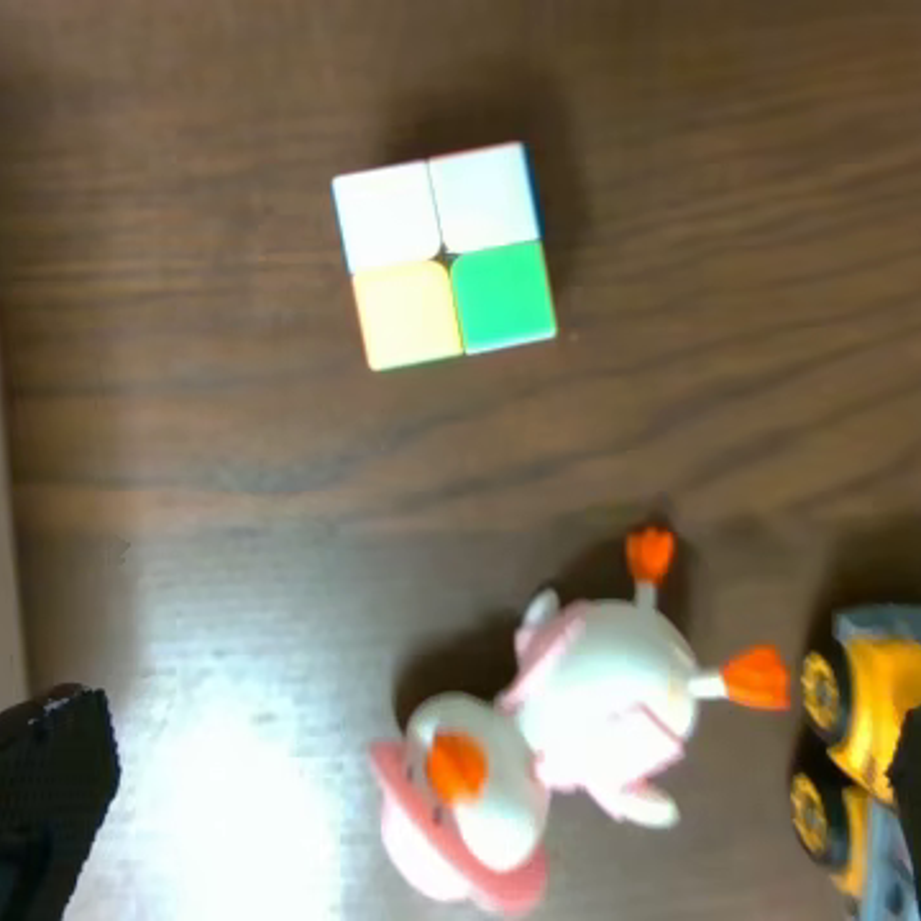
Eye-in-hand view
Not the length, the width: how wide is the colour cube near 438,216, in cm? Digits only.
4.9
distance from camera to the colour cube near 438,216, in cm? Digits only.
21.2
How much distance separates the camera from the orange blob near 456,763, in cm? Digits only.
23.3
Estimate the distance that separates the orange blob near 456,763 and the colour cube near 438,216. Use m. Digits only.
0.149
